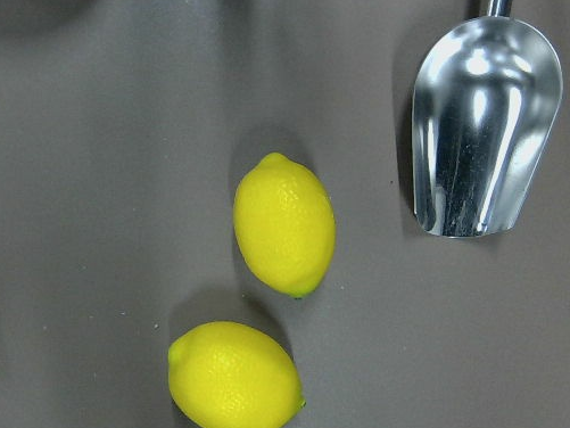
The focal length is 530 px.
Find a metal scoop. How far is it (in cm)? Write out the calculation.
Pixel: (488, 88)
Edge pixels: (426, 57), (558, 105)
Size in pixels = √((558 − 426)² + (105 − 57)²) = 140 px
Physical size ≈ 9.3 cm
Depth = focal length × physical size / size in pixels = 530 × 9.3 / 140 = 35.2 cm
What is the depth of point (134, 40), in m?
0.379
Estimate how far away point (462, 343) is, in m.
0.375
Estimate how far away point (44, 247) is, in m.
0.370
